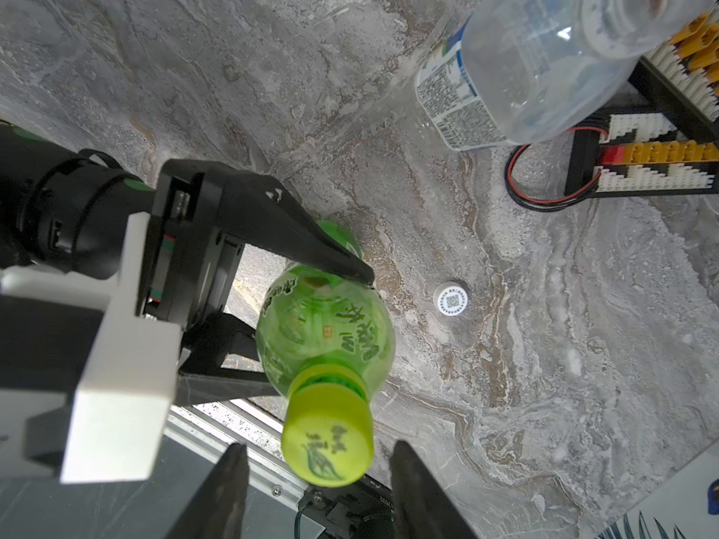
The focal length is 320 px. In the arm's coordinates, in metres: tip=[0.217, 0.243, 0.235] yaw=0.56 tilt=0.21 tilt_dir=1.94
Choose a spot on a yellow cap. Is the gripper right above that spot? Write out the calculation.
Yellow cap: pixel (327, 436)
Where the gripper would land: (322, 455)
Offset right in the image ~ 0.001 m
Offset up in the image ~ 0.006 m
Image right, in the arm's axes = (cos(yaw), sin(yaw)) = (cos(0.56), sin(0.56)) = (0.847, 0.531)
Image up, in the arm's axes = (-sin(yaw), cos(yaw)) = (-0.531, 0.847)
Move = offset right * image right + offset up * image up = 0.001 * (0.847, 0.531) + 0.006 * (-0.531, 0.847) = (-0.002, 0.006) m
Goal = tip + move = (0.217, 0.243) + (-0.002, 0.006) = (0.215, 0.249) m
Length of the move = sqrt((-0.002)**2 + 0.006**2) = 0.006 m
Lined up (within 0.02 m)? 0.006 < 0.02, so yes
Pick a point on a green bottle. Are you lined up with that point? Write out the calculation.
Green bottle: pixel (323, 329)
Where the gripper would land: (322, 455)
Offset right in the image ~ 0.001 m
Offset up in the image ~ 0.023 m
Image right, in the arm's axes = (cos(yaw), sin(yaw)) = (cos(0.56), sin(0.56)) = (0.847, 0.531)
Image up, in the arm's axes = (-sin(yaw), cos(yaw)) = (-0.531, 0.847)
Move = offset right * image right + offset up * image up = 0.001 * (0.847, 0.531) + 0.023 * (-0.531, 0.847) = (-0.011, 0.020) m
Goal = tip + move = (0.217, 0.243) + (-0.011, 0.020) = (0.206, 0.263) m
Length of the move = sqrt((-0.011)**2 + 0.020**2) = 0.023 m
Lined up (within 0.02 m)? 0.023 >= 0.02, so no
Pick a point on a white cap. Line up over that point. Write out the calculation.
White cap: pixel (450, 298)
Where the gripper would land: (322, 455)
Offset right in the image ~ 0.134 m
Offset up in the image ~ -0.022 m, after correcting for the viewing angle (in raw pixels, the point is above the landing spot)
Image right, in the arm's axes = (cos(yaw), sin(yaw)) = (cos(0.56), sin(0.56)) = (0.847, 0.531)
Image up, in the arm's axes = (-sin(yaw), cos(yaw)) = (-0.531, 0.847)
Move = offset right * image right + offset up * image up = 0.134 * (0.847, 0.531) + (-0.022) * (-0.531, 0.847) = (0.125, 0.053) m
Goal = tip + move = (0.217, 0.243) + (0.125, 0.053) = (0.342, 0.296) m
Length of the move = sqrt(0.125**2 + 0.053**2) = 0.136 m
Lined up already (within 0.02 m)? 0.136 >= 0.02, so no
